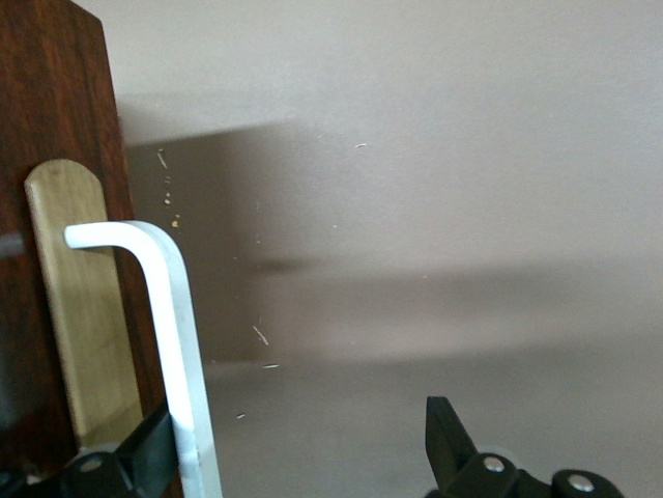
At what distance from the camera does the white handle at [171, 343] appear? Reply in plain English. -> The z-distance from the camera to the white handle at [171, 343] is 5.0 inches.
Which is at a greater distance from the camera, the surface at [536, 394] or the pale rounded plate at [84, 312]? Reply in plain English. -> In this photo, of the surface at [536, 394] and the pale rounded plate at [84, 312], the more distant one is the surface at [536, 394].
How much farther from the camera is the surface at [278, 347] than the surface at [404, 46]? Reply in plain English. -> How much farther the surface at [278, 347] is than the surface at [404, 46] from the camera: 1.5 inches.
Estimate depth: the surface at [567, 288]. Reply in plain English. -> From where the picture was taken, the surface at [567, 288] is about 10.2 inches away.
